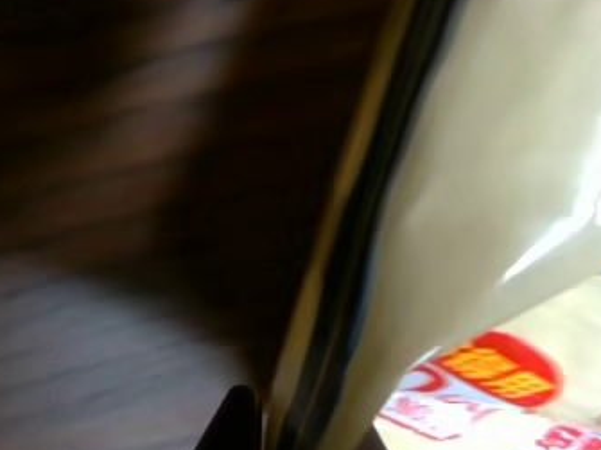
Measured from the fingertips, the packet located at (589, 212) is 2.4in away.
